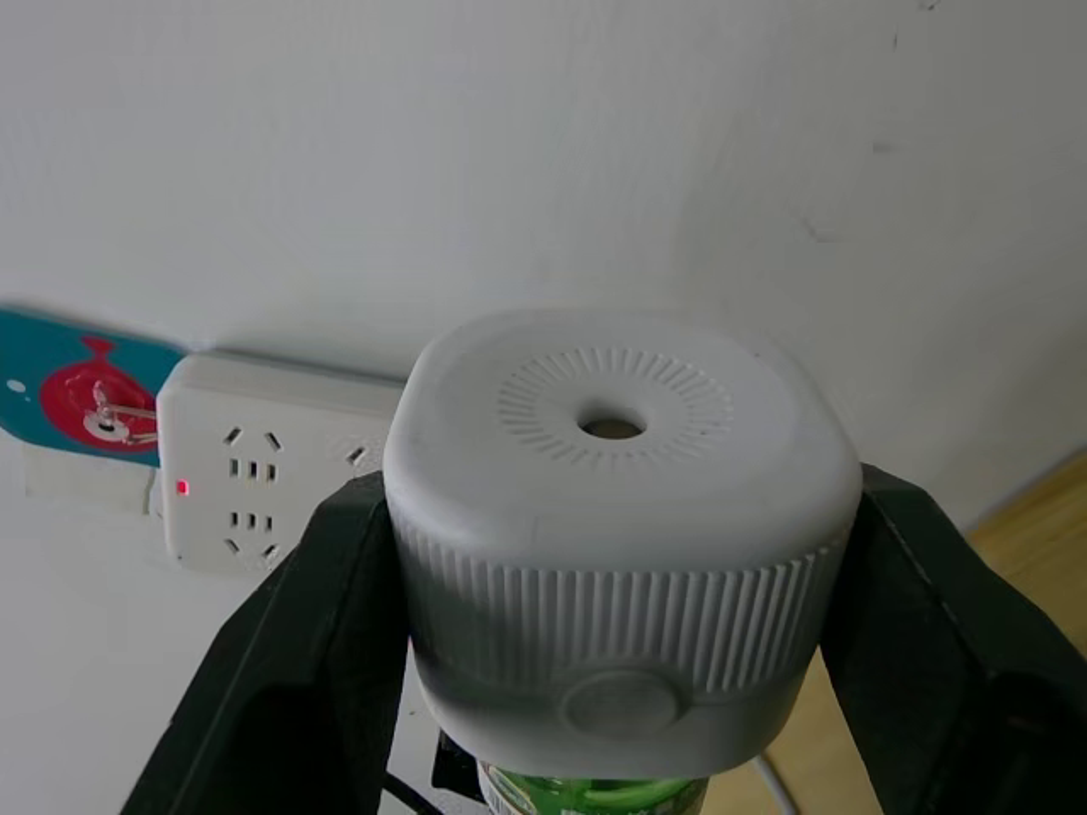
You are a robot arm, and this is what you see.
Query: What width must the gripper clear to close on the mosquito repellent heater?
Result: ~1.9 in
Query: So how far away from us is the mosquito repellent heater in this picture?
Result: ~2.8 in
